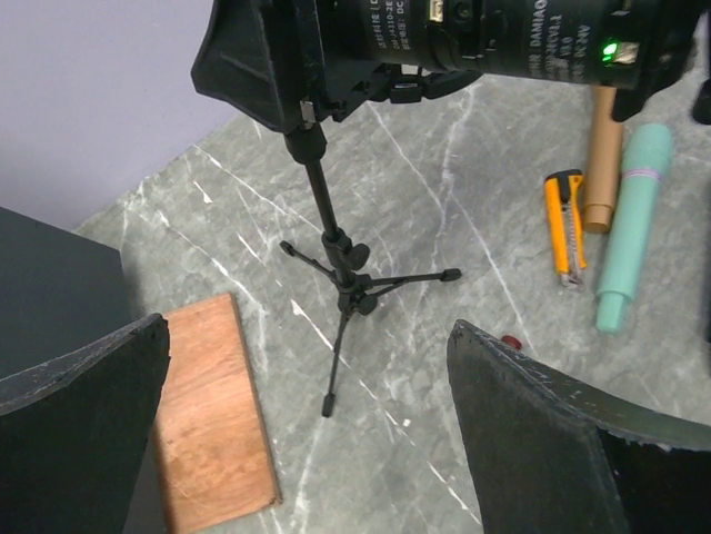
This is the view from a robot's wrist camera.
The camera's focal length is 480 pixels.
Checking: how far is the tripod near <338, 250> from my camera right now? Answer in a sentence. The tripod near <338, 250> sits about 360 millimeters away.
What depth does the camera see the brown tube near <604, 156> at? Tell me briefly. Estimated at 526 millimeters.
Pixel <127, 127> — depth? Tell me briefly. Depth: 559 millimeters.
What is the distance between pixel <127, 127> and the yellow knife near <566, 223>, measured point to point? Tell me briefly. Straight line: 510 millimeters.
Tell me which of the yellow knife near <566, 223> and pixel <426, 120> sits nearer to the lens. Tell me briefly. The yellow knife near <566, 223>, by the look of it.
